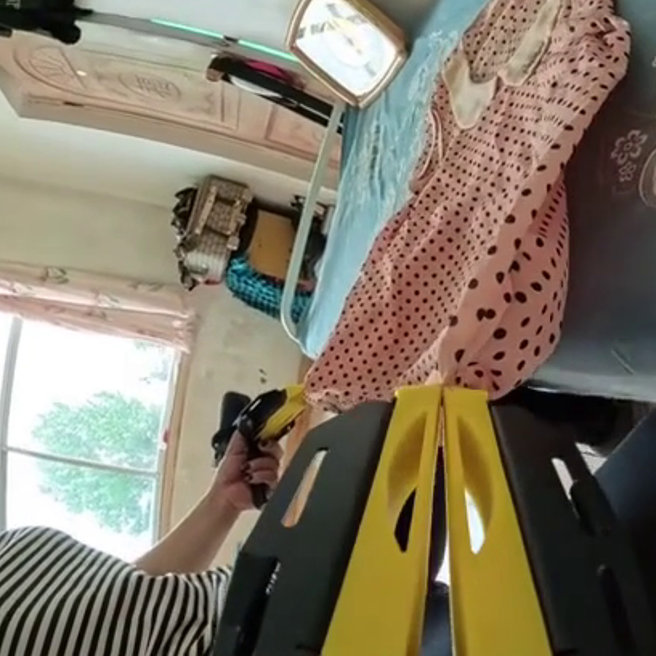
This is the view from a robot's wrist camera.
measured depth of point x=201, y=376 ... 4.2 meters
farther from viewpoint point x=140, y=358 vs point x=149, y=106 ... Point x=140, y=358
point x=271, y=241 vs point x=166, y=228 nearer ... Point x=271, y=241
